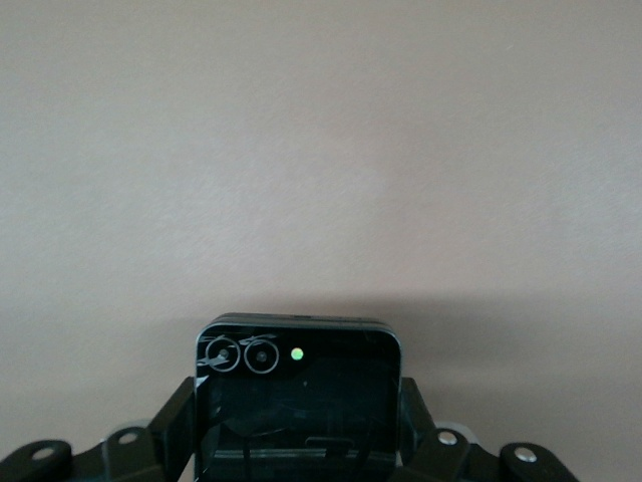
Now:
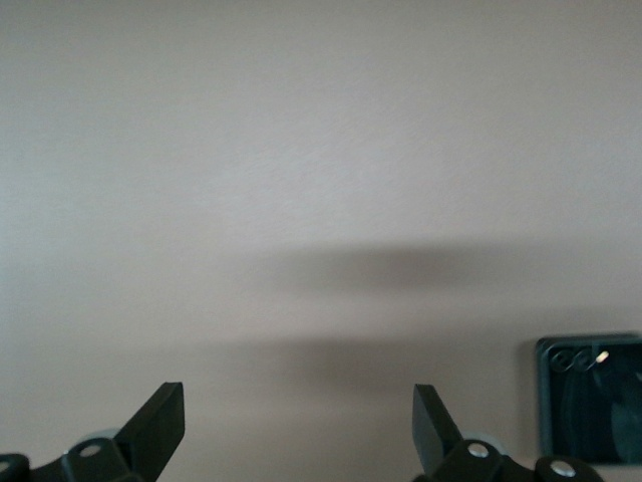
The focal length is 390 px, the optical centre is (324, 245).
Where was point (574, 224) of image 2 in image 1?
[306, 129]
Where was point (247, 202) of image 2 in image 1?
out of view
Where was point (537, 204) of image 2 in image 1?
[260, 102]
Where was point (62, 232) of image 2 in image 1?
out of view
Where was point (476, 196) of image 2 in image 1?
[184, 89]
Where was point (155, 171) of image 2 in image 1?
out of view
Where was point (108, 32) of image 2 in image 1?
out of view
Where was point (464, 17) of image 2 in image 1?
out of view
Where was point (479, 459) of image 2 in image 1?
on the gripper
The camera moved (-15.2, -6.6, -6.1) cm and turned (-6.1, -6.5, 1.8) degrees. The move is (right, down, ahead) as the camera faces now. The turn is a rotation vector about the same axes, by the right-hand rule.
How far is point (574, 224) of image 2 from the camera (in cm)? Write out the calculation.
In image 1: (306, 129)
Lens distortion: small
Without the rotation = (306, 129) rotated by (6.1, 6.5, -1.8) degrees = (346, 82)
Shift in x = 346 − 574 = -228 px
Pixels from centre = 346 − 324 = 22 px
Depth = (focal length × move right − pixels from centre × move ahead) ÷ shift = (390 × (-15.2) − 22 × (-6.1)) ÷ (-228) = (-5928 − (-134.2)) ÷ (-228) = -5793.8 ÷ (-228) = 25.4 cm
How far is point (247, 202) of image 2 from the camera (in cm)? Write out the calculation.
In image 1: out of view, so can't triangulate
Depth by eye ≈ 26.9 cm
